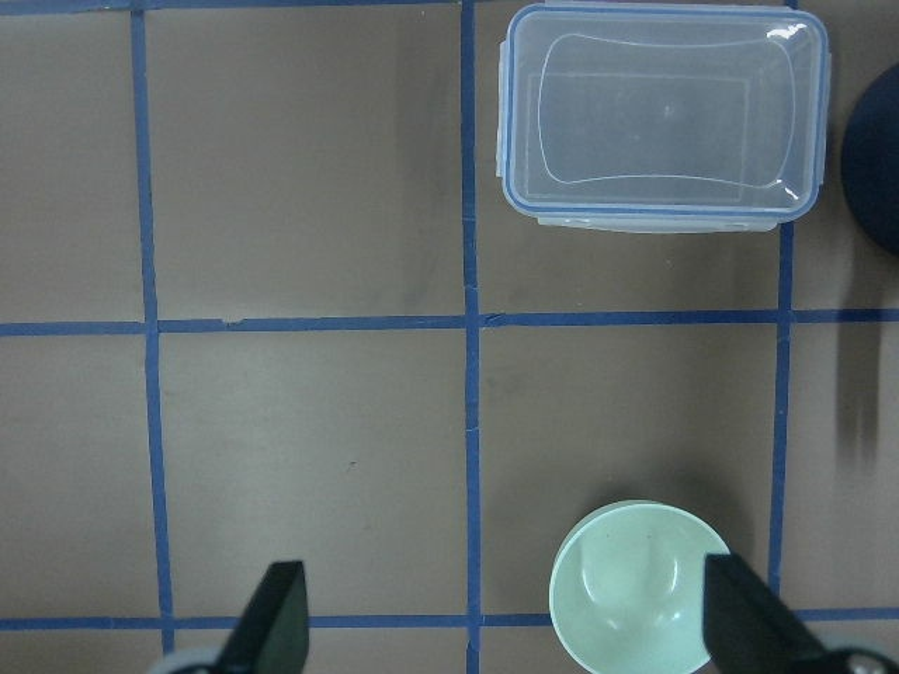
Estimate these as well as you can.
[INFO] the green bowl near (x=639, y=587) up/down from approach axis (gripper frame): Down: 17.3 cm.
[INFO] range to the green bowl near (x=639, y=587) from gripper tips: 39.3 cm.
